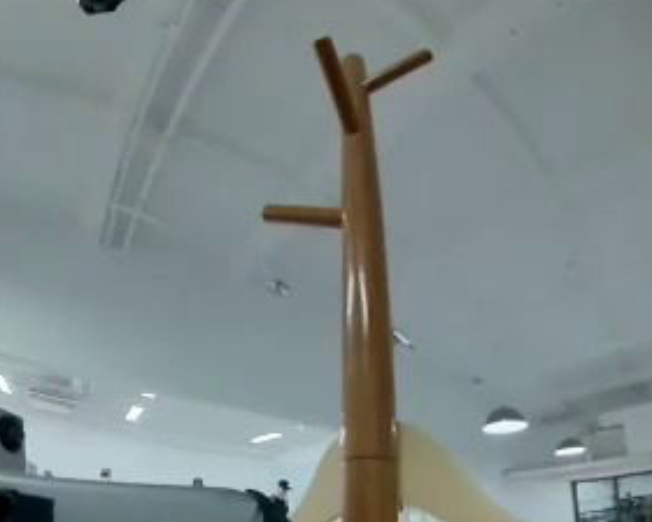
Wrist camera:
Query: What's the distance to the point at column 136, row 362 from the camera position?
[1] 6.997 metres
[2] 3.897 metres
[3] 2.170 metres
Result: 2
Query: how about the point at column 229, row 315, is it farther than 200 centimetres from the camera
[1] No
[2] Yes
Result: 2
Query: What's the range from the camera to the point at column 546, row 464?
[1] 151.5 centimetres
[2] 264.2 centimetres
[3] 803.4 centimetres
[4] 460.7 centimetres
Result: 4
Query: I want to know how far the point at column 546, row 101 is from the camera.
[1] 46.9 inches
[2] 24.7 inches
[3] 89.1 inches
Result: 3
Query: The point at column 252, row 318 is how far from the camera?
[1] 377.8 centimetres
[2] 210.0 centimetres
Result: 1
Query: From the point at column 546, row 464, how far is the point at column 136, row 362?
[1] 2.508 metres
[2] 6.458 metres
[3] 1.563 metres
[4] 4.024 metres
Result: 2
